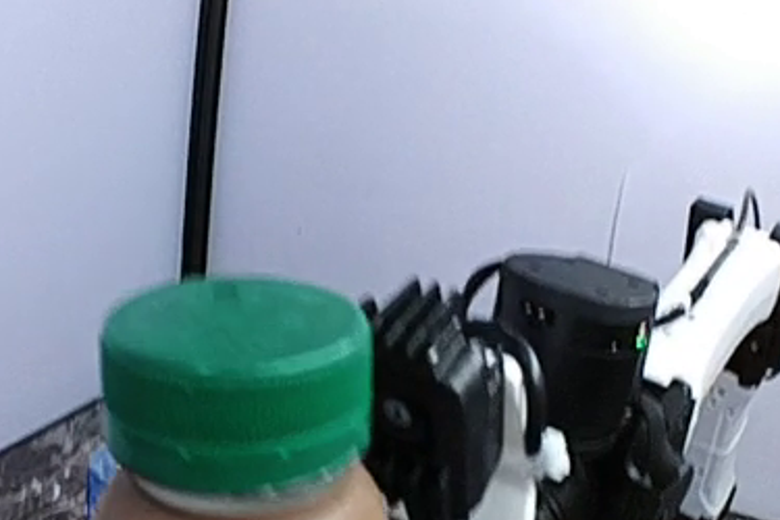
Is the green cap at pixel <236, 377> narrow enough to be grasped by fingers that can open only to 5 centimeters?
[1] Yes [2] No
1
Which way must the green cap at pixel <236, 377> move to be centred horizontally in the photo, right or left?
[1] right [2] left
1
